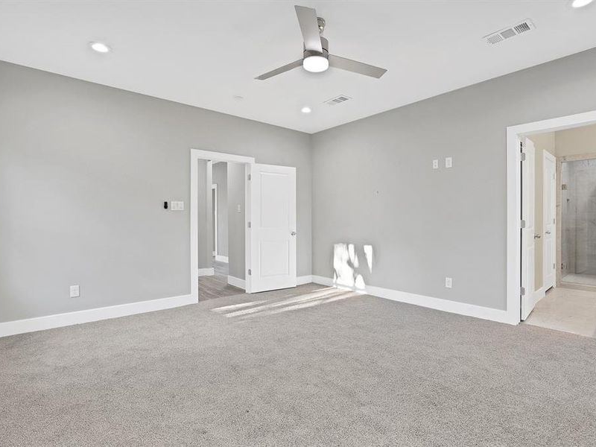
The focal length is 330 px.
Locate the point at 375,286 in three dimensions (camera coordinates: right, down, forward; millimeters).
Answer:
(1184, 960, 5133)

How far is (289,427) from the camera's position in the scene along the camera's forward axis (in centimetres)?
189

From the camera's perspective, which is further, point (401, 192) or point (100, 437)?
point (401, 192)

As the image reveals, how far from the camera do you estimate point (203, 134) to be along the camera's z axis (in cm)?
476

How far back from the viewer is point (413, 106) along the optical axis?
463 cm

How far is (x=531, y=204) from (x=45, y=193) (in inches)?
220

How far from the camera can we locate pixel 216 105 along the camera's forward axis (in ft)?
15.2

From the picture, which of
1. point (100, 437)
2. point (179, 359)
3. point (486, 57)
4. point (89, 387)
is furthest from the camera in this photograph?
point (486, 57)

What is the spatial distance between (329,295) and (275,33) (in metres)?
3.65

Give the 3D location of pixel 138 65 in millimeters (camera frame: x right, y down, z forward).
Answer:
(-1634, -1618, 3378)

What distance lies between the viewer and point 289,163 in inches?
231

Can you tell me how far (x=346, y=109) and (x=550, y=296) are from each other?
4.06 meters

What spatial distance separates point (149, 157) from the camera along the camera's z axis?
4254 millimetres

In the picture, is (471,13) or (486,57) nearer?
(471,13)

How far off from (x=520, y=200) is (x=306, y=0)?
3.07 metres

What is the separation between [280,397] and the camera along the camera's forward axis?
2.20 metres

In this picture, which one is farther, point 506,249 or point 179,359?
point 506,249

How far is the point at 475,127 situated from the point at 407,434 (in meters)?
3.52

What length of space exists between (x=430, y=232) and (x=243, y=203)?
9.90 ft

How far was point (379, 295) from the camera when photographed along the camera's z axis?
16.6 ft

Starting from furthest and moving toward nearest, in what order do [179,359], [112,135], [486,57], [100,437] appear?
[112,135], [486,57], [179,359], [100,437]

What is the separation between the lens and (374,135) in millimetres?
5160

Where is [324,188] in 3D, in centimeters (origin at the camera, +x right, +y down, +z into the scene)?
(47, -62, 599)
